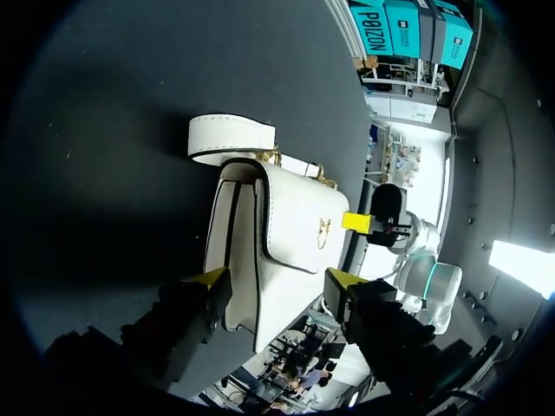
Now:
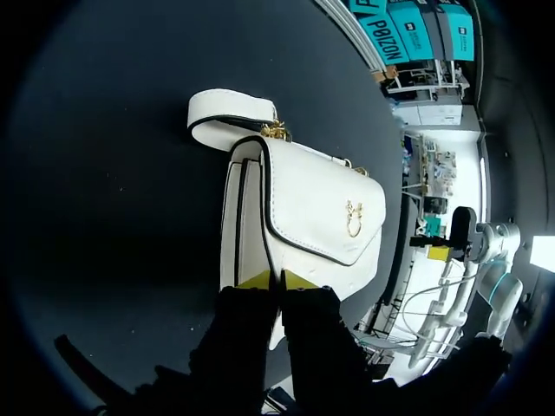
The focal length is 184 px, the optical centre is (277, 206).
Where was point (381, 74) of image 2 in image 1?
[360, 62]
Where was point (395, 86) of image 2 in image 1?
[371, 76]
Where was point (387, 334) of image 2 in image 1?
hidden
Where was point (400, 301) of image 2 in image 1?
hidden
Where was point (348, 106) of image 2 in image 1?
[324, 84]
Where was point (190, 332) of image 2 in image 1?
hidden
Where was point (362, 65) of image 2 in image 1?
[344, 49]
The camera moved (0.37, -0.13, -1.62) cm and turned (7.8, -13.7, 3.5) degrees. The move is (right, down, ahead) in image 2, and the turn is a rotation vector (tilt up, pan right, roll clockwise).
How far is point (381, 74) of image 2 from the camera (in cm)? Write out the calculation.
In image 1: (360, 62)
Lens distortion: too large to triangulate
Depth ≈ 68.7 cm
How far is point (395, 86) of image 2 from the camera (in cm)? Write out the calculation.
In image 1: (371, 76)
Lens distortion: too large to triangulate
Depth ≈ 236.1 cm
